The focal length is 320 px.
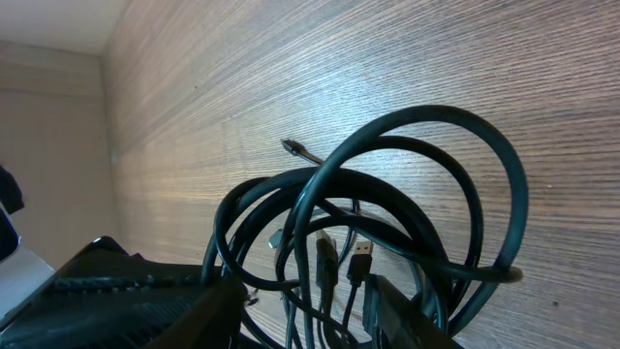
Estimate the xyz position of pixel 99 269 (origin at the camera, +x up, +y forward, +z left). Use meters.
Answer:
(-0.039, 0.126, 0.084)

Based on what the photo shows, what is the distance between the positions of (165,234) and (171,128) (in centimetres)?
20.0

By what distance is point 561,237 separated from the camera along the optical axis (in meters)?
0.15

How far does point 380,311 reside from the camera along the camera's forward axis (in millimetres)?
83

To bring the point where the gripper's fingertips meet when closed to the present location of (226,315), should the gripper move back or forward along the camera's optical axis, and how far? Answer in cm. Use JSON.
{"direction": "back", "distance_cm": 1.7}

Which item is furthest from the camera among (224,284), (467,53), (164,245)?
(164,245)

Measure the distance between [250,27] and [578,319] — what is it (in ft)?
1.10

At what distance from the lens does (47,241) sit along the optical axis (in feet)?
2.40

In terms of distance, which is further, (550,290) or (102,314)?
(550,290)

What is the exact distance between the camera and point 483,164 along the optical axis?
0.572ft

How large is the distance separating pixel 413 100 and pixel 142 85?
548mm

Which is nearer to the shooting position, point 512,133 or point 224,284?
point 224,284

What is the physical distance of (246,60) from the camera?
331mm

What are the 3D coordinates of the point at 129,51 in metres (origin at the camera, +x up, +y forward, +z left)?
(0.246, 0.628, 0.358)

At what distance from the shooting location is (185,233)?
49.9 centimetres

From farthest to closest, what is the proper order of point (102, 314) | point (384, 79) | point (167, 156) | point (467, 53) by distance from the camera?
point (167, 156) → point (384, 79) → point (467, 53) → point (102, 314)

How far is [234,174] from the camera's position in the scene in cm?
37.0

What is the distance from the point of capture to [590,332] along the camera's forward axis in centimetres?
14.7

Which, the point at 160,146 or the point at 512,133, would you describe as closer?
the point at 512,133

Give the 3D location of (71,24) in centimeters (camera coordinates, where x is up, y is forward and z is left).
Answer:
(31.1, 64.9, 49.2)

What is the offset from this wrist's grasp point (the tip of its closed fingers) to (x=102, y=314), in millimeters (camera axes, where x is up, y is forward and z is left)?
(-12, 10, 69)

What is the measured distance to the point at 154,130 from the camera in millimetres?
562

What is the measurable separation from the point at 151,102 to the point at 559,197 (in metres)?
0.59

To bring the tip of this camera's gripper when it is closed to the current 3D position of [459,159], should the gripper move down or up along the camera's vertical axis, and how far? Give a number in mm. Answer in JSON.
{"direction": "up", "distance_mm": 43}

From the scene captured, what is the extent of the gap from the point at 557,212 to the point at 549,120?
0.148 feet

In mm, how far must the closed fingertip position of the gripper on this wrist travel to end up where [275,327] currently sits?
278

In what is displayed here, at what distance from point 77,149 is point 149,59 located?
396 millimetres
